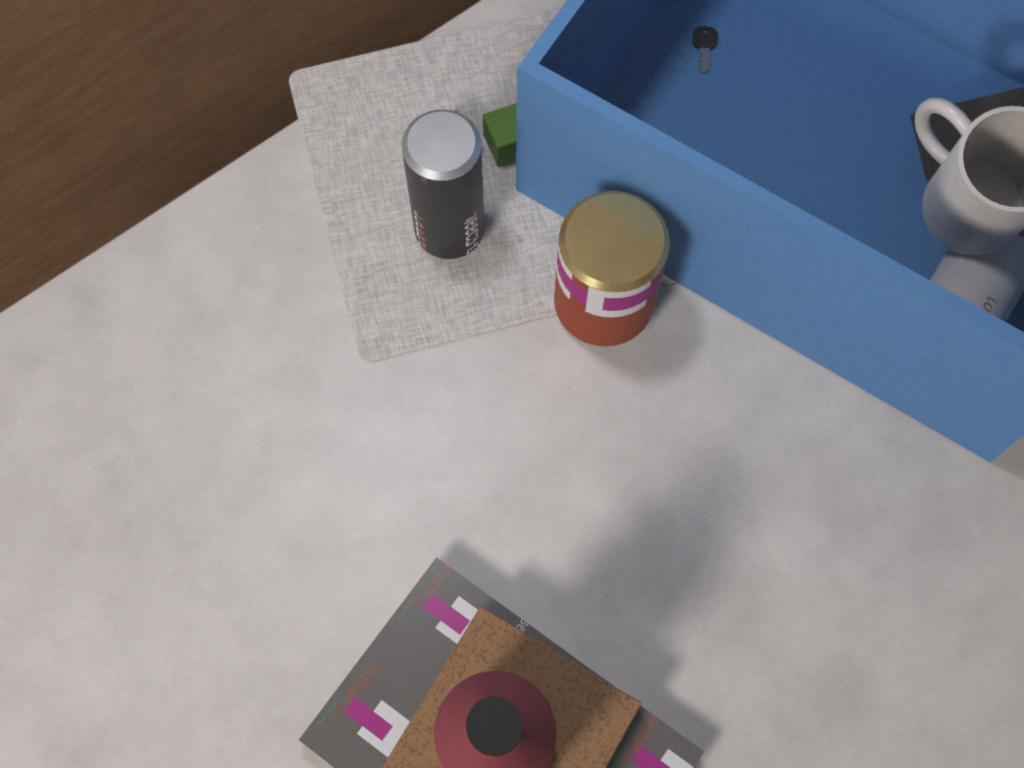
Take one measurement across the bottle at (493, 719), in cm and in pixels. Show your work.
Actual span ≈ 6.6 cm
Opposite edges: (435, 719), (554, 719)
Apparent span = 554 − 435 = 119 px
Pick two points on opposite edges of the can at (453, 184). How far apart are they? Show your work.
Actual span ≈ 5.1 cm
Opposite edges: (407, 186), (482, 183)
Apparent span = √((482 − 407)² + (186 − 183)²) = 75 px
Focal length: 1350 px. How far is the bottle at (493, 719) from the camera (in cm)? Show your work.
Distance = focal length × actual span / apparent span = 1350 × 6.6 / 119 = 74.9 cm
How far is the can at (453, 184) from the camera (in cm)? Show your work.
Distance = focal length × actual span / apparent span = 1350 × 5.1 / 75 = 91.8 cm
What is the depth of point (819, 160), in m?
1.036
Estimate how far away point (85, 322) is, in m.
0.997
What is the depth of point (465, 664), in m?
0.873
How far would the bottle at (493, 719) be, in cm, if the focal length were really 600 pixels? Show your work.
Distance = focal length × actual span / apparent span = 600 × 6.6 / 119 = 33.3 cm
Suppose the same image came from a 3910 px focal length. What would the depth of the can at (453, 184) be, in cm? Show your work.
Distance = focal length × actual span / apparent span = 3910 × 5.1 / 75 = 265.9 cm
